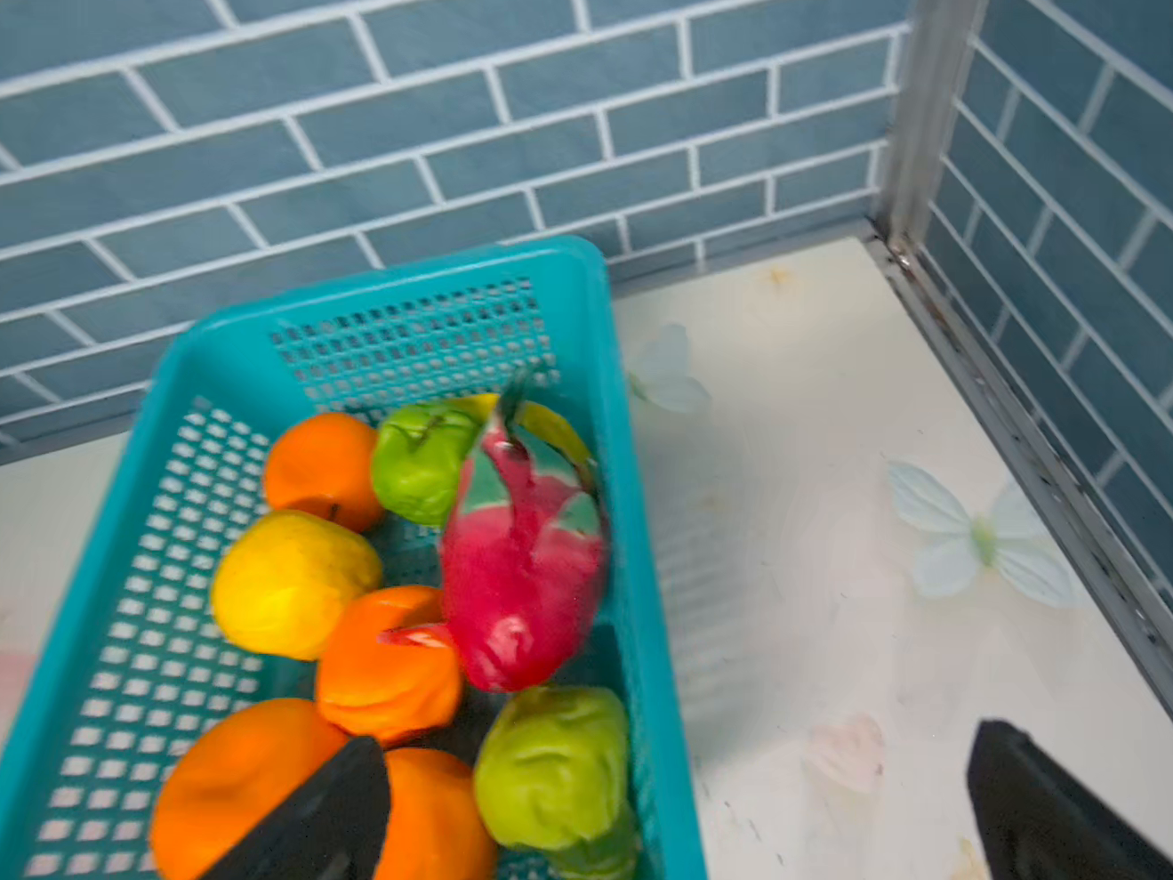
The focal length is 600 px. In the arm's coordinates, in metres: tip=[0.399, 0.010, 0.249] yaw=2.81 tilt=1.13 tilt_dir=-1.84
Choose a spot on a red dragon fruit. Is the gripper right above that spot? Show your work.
Red dragon fruit: at (524, 533)
Spot straight below the gripper: (730, 861)
Offset right in the picture ≈ -0.085 m
Offset up in the picture ≈ 0.114 m
Picture right, in the arm's axes = (cos(yaw), sin(yaw)) = (cos(2.81), sin(2.81)) = (-0.946, 0.326)
Picture up, in the arm's axes = (-sin(yaw), cos(yaw)) = (-0.326, -0.946)
Move = offset right * picture right + offset up * picture up = -0.085 * (-0.946, 0.326) + 0.114 * (-0.326, -0.946) = (0.043, -0.136) m
Goal = tip + move = (0.399, 0.010) + (0.043, -0.136) = (0.442, -0.126) m
Length of the move = sqrt(0.043^2 + (-0.136)^2) = 0.143 m
Lined up (within 0.02 m)? 0.143 >= 0.02, so no
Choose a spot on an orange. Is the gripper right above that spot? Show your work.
Orange: at (269, 744)
Spot straight below the gripper: (730, 861)
Offset right in the picture ≈ -0.202 m
Offset up in the picture ≈ 0.039 m
Picture right, in the arm's axes = (cos(yaw), sin(yaw)) = (cos(2.81), sin(2.81)) = (-0.946, 0.326)
Picture up, in the arm's axes = (-sin(yaw), cos(yaw)) = (-0.326, -0.946)
Move = offset right * picture right + offset up * picture up = -0.202 * (-0.946, 0.326) + 0.039 * (-0.326, -0.946) = (0.178, -0.103) m
Goal = tip + move = (0.399, 0.010) + (0.178, -0.103) = (0.577, -0.093) m
Length of the move = sqrt(0.178^2 + (-0.103)^2) = 0.206 m
Lined up (within 0.02 m)? 0.206 >= 0.02, so no
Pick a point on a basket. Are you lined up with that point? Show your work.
Basket: at (369, 343)
Spot straight below the gripper: (730, 861)
Offset right in the picture ≈ -0.216 m
Offset up in the picture ≈ 0.260 m
Picture right, in the arm's axes = (cos(yaw), sin(yaw)) = (cos(2.81), sin(2.81)) = (-0.946, 0.326)
Picture up, in the arm's axes = (-sin(yaw), cos(yaw)) = (-0.326, -0.946)
Move = offset right * picture right + offset up * picture up = -0.216 * (-0.946, 0.326) + 0.260 * (-0.326, -0.946) = (0.120, -0.316) m
Goal = tip + move = (0.399, 0.010) + (0.120, -0.316) = (0.519, -0.306) m
Length of the move = sqrt(0.120^2 + (-0.316)^2) = 0.338 m
Lined up (within 0.02 m)? 0.338 >= 0.02, so no
